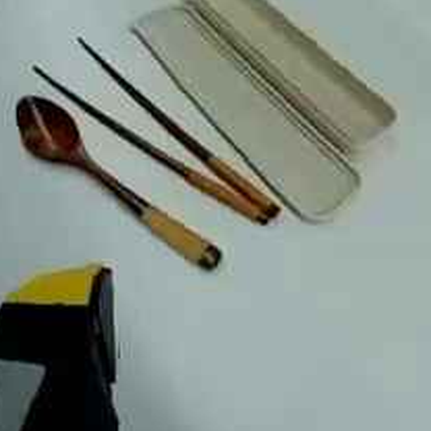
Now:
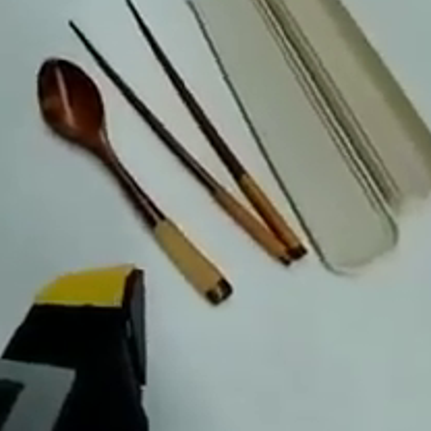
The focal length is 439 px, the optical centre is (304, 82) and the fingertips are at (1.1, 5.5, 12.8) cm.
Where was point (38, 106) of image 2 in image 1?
[21, 139]
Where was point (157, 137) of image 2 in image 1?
[128, 141]
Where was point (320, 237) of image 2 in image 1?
[289, 194]
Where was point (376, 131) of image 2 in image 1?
[320, 98]
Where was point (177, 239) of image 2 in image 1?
[163, 221]
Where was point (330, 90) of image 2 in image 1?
[272, 74]
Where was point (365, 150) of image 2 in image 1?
[314, 115]
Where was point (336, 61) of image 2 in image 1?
[274, 50]
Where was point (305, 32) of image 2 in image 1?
[241, 32]
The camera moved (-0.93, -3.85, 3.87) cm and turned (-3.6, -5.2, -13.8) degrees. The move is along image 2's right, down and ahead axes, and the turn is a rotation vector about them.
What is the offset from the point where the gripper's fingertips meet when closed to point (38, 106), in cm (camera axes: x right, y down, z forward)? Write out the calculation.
Same point in image 1: (21, 139)
Lens distortion: too large to triangulate
Depth by eye ≈ 25.1 cm
Right of the camera ≈ -17.5 cm
Down from the camera ≈ 1.6 cm
From the fingertips = (right, down, depth) - fingertips = (-17.5, 1.6, 25.1) - (1.1, 5.5, 12.8) = (-18.6, -3.9, 12.3) cm
Is that point where the fingertips would close? no
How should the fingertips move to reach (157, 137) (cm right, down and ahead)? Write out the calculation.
Same point in image 1: (128, 141)
Lens distortion: large, but it mostly cancels out here
With the camera's turn undone = (128, 141) rotated by (3.6, 5.2, 13.8) degrees = (168, 75)
Parallax in y = 75 - 137 = -62 px
Pixels from centre = 75 - 82 = -7 px
Depth = (focal length × move down - pixels from centre × move ahead) / parallax = (439 × (-3.85) - (-7) × 3.87) / (-62) = (-1690.15 - (-27.09)) / (-62) = -1663.06 / (-62) = 26.8 cm
Right of the camera ≈ -9.3 cm
Down from the camera ≈ 3.5 cm
From the fingertips = (right, down, depth) - fingertips = (-9.3, 3.5, 26.8) - (1.1, 5.5, 12.8) = (-10.4, -2.0, 14.0) cm
Is that point where the fingertips would close? no
